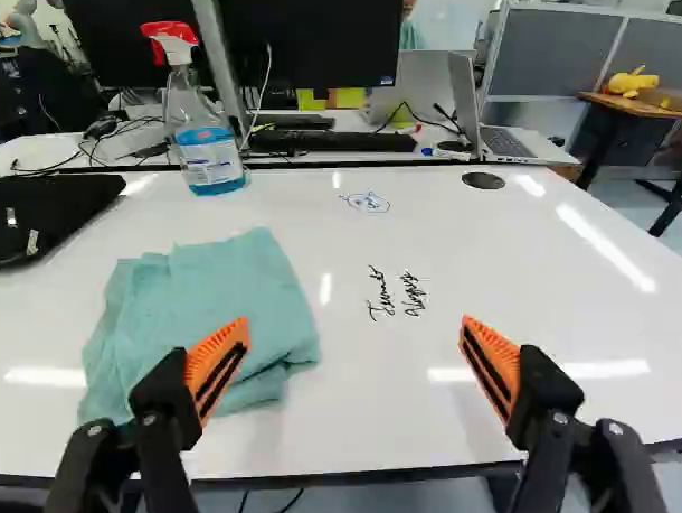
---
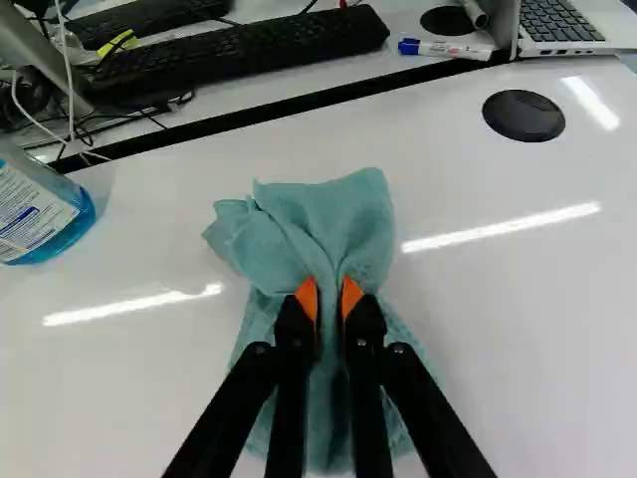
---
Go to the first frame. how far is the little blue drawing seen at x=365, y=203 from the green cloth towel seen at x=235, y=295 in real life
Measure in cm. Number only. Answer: 31.2
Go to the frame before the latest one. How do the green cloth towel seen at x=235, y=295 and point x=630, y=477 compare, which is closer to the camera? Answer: point x=630, y=477
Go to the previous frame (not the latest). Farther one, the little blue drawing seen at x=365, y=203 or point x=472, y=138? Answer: point x=472, y=138
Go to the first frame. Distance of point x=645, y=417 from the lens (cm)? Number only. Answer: 20.4
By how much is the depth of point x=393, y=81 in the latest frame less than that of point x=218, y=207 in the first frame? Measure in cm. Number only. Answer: 18.4
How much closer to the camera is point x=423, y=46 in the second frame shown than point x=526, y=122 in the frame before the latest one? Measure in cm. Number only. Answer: 165.7
